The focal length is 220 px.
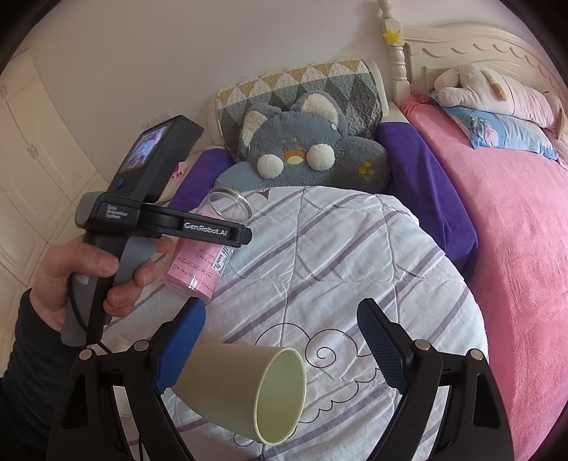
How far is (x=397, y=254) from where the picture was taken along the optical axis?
208 millimetres

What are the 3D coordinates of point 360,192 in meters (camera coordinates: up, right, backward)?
(0.071, 0.112, -0.286)

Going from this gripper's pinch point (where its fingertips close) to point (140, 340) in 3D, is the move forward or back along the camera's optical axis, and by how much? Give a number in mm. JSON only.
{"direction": "back", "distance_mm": 59}

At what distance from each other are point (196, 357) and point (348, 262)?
0.562 feet

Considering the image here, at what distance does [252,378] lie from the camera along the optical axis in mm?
113

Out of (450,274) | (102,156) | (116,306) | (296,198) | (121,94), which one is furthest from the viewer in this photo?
(102,156)

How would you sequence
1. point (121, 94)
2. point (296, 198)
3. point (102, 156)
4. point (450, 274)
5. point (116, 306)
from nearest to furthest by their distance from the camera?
1. point (116, 306)
2. point (450, 274)
3. point (296, 198)
4. point (121, 94)
5. point (102, 156)

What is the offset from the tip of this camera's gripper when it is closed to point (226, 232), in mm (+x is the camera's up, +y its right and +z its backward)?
(46, -45, -45)

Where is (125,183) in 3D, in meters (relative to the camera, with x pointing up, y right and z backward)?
(0.044, -0.113, -0.127)

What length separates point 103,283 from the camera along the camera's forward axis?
0.130m

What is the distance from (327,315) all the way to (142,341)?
164 millimetres

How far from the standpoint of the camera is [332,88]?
2.147ft

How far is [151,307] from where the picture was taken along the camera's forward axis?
10.52 inches

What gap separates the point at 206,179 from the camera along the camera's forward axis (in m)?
0.770

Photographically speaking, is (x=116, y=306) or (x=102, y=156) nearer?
(x=116, y=306)

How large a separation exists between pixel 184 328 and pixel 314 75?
36.04 inches

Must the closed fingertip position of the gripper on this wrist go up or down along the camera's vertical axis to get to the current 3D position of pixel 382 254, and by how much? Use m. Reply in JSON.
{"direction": "up", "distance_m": 0.025}

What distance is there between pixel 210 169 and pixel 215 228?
727mm

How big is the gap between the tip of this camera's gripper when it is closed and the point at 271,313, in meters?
0.094

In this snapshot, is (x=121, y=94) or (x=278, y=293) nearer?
(x=278, y=293)

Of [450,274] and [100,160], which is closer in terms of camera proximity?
[450,274]

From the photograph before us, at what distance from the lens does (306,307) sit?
0.684 ft

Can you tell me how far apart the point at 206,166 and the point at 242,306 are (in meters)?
0.734

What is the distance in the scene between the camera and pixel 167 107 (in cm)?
95.4

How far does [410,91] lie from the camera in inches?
26.15

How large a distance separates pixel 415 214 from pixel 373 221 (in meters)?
0.262

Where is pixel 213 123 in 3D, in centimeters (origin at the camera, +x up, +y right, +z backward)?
(53.2, -29.8, -83.6)
